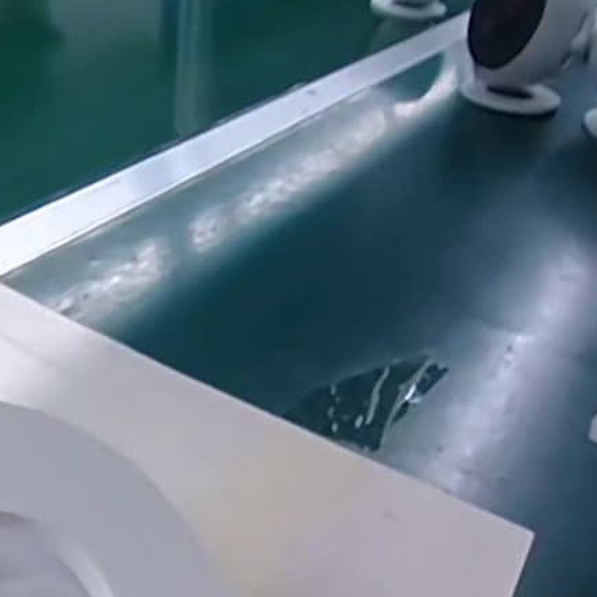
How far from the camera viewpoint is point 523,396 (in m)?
0.42

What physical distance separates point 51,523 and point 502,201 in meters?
0.65

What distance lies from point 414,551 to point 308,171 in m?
0.34

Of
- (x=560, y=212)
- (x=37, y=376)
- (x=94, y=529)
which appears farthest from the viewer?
(x=560, y=212)

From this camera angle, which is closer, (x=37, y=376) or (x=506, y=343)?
(x=37, y=376)

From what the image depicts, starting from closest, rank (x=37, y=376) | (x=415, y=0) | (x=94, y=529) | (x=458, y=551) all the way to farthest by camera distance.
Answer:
(x=94, y=529)
(x=458, y=551)
(x=37, y=376)
(x=415, y=0)

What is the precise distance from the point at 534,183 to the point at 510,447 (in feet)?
1.37

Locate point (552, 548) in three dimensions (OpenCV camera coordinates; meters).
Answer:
(0.100, 0.099, 0.339)

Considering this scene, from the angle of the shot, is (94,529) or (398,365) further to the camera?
(398,365)

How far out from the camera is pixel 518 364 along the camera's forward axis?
43.7cm

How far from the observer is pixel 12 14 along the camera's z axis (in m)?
1.83

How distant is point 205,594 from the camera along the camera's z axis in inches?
6.55

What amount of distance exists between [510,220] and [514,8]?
181mm

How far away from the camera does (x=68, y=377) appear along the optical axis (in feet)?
1.24

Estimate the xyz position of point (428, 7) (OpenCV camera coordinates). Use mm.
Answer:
(156, -350, 1009)

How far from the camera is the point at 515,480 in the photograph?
0.37 meters

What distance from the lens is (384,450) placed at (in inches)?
14.90

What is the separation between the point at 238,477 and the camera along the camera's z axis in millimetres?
342

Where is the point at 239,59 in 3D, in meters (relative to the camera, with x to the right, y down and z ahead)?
(-0.088, -0.357, 1.255)

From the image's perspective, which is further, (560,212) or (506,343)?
(560,212)

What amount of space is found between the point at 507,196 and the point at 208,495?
1.654ft

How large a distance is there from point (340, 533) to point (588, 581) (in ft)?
0.32

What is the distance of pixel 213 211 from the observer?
528mm
